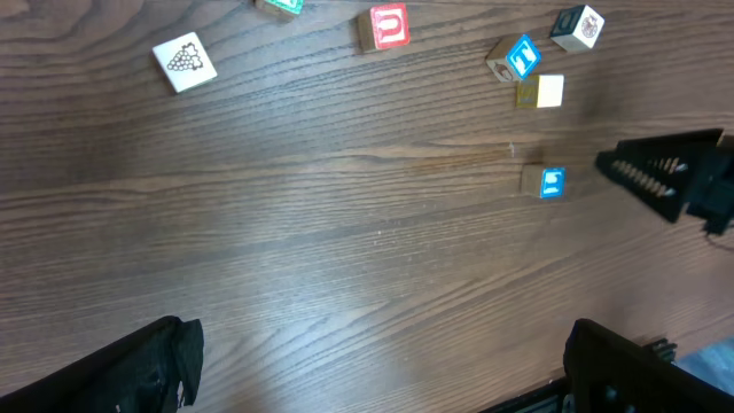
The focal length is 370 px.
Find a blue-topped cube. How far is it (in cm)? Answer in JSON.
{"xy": [513, 57], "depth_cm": 33.7}
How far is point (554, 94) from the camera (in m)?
0.36
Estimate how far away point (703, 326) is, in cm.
65.4
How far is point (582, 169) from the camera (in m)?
0.45
